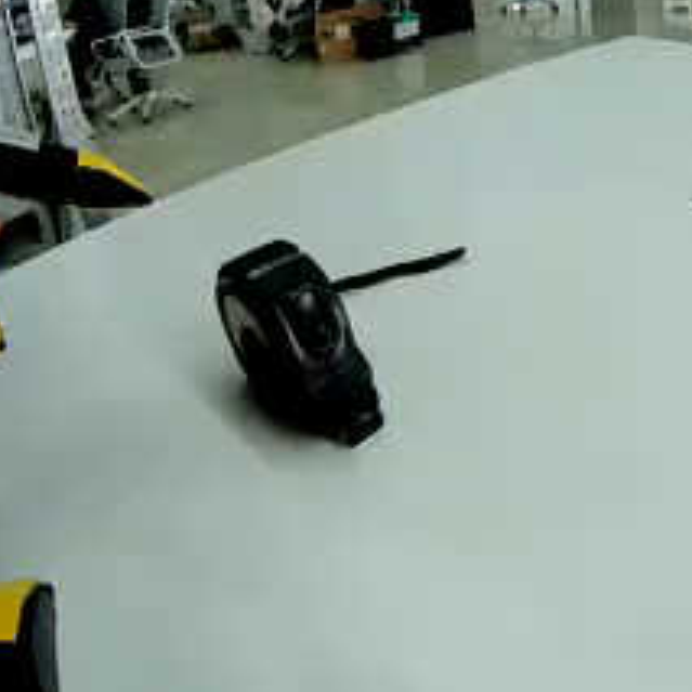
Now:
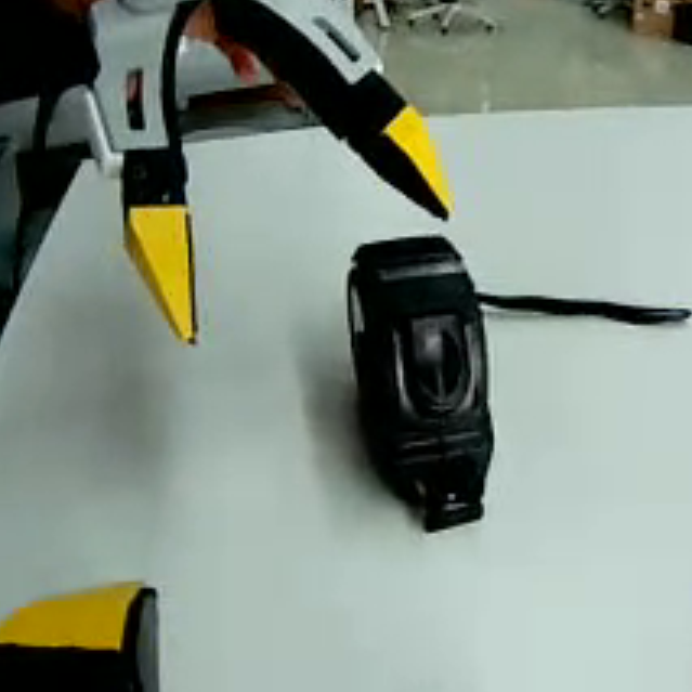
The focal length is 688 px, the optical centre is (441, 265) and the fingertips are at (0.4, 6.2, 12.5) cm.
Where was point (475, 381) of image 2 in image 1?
[342, 326]
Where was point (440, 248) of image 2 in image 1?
[281, 246]
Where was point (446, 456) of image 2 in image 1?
[342, 385]
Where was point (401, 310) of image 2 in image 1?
[275, 290]
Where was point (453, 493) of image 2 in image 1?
[359, 409]
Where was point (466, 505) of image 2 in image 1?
[371, 414]
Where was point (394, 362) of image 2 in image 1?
[283, 327]
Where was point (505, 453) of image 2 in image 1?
[376, 380]
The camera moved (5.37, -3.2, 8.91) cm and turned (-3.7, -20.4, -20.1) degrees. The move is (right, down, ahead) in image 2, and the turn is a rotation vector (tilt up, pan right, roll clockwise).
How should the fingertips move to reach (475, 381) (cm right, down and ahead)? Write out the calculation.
Match in image 1: (342, 326)
Lens distortion: small
Corrected for the turn = (342, 326) rotated by (3.7, 20.4, 20.1) degrees = (577, 287)
Shift in x = 577 - 475 = 102 px
Pixels from centre = 577 - 441 = 136 px
Depth = (focal length * move right - pixels from centre * move ahead) / shift = (688 * 5.37 - 136 * 8.91) / 102 = (3694.56 - 1211.76) / 102 = 2482.8 / 102 = 24.3 cm
Right of the camera = (x - centre x) * depth / focal length = (475 - 441) * 24.3 / 688 = 1.2 cm
Down from the camera = (y - centre y) * depth / focal length = (381 - 265) * 24.3 / 688 = 4.1 cm
Offset = (right, down, depth) - fingertips = (1.2, 4.1, 24.3) - (0.4, 6.2, 12.5) = (0.8, -2.1, 11.8) cm
If I closed now, would that point be between the fingertips? no
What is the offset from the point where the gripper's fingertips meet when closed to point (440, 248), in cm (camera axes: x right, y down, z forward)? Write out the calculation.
Match in image 1: (281, 246)
Lens distortion: small
Corrected for the turn = (281, 246) rotated by (3.7, 20.4, 20.1) degrees = (548, 192)
Shift in x = 548 - 440 = 108 px
Pixels from centre = 548 - 441 = 107 px
Depth = (focal length * move right - pixels from centre * move ahead) / shift = (688 * 5.37 - 107 * 8.91) / 108 = (3694.56 - 953.37) / 108 = 2741.19 / 108 = 25.4 cm
Right of the camera = (x - centre x) * depth / focal length = (440 - 441) * 25.4 / 688 = 0.0 cm
Down from the camera = (y - centre y) * depth / focal length = (248 - 265) * 25.4 / 688 = -0.6 cm
Offset = (right, down, depth) - fingertips = (0.0, -0.6, 25.4) - (0.4, 6.2, 12.5) = (-0.4, -6.8, 12.9) cm
If I closed now, would that point be between the fingertips? no
